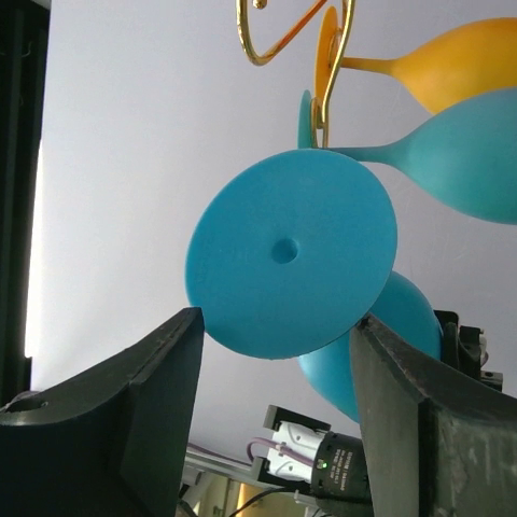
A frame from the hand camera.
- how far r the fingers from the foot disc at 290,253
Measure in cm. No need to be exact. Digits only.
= 2
